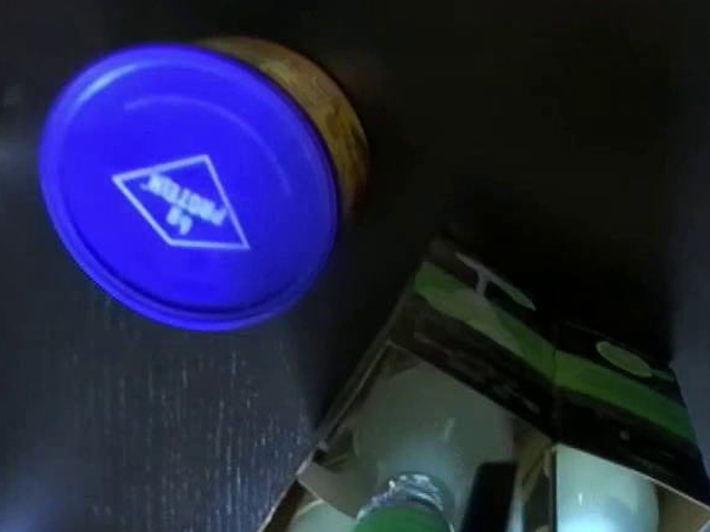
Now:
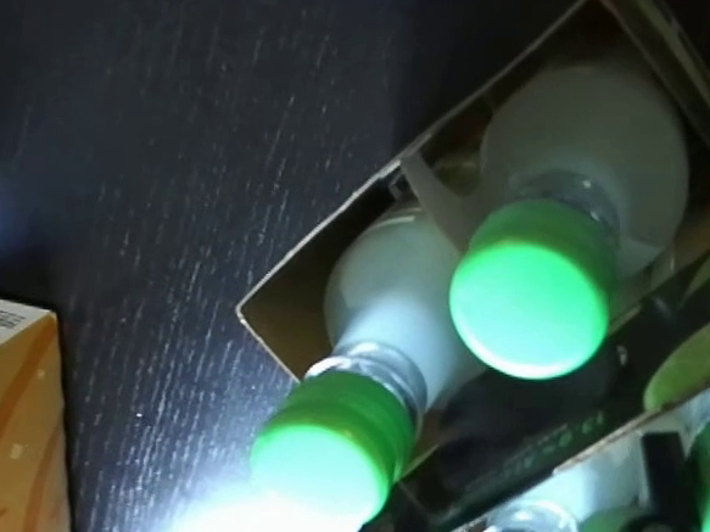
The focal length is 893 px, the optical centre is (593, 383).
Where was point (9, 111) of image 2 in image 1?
[8, 474]
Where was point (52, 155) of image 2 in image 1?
[50, 495]
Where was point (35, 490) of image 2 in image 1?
out of view
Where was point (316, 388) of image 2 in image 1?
out of view
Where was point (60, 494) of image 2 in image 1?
out of view
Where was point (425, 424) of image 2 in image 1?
out of view
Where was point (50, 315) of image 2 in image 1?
out of view
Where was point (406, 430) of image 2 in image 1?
out of view
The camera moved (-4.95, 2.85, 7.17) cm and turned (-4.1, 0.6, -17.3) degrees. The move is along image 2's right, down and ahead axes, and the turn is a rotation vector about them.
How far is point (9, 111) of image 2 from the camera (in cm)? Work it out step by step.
Same point in image 1: (8, 474)
Lens distortion: small
Corrected for the turn = (8, 474) rotated by (4.1, -0.6, 17.3) degrees = (2, 230)
Parallax in y = 230 - 111 = 119 px
Pixels from centre = 230 - 383 = -153 px
Depth = (focal length · move down - pixels from centre · move ahead) / parallax = (893 · 2.85 - (-153) · 7.17) / 119 = (2545.05 - (-1097.01)) / 119 = 3642.06 / 119 = 30.6 cm
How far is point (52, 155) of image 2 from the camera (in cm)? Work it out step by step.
Same point in image 1: (50, 495)
Lens distortion: small
Corrected for the turn = (50, 495) rotated by (4.1, -0.6, 17.3) degrees = (38, 263)
Parallax in y = 263 - 155 = 108 px
Pixels from centre = 263 - 383 = -120 px
Depth = (focal length · move down - pixels from centre · move ahead) / parallax = (893 · 2.85 - (-120) · 7.17) / 108 = (2545.05 - (-860.4)) / 108 = 3405.45 / 108 = 31.5 cm
